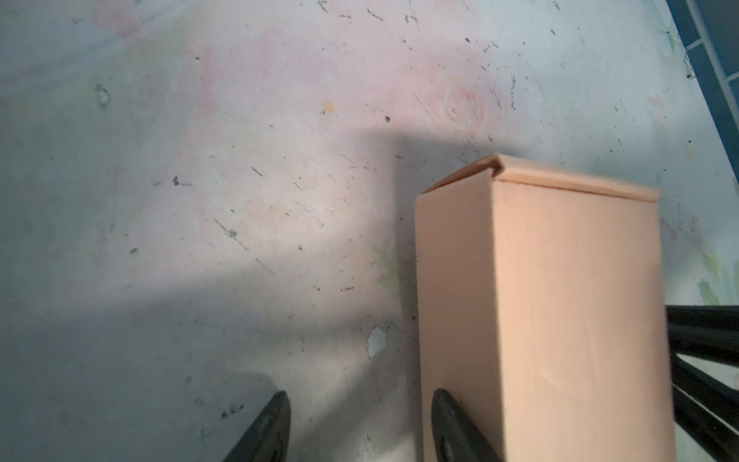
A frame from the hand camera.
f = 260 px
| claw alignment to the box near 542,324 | right 6.2 centimeters; up 2.8 centimeters |
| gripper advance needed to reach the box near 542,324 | 0.6 centimeters |
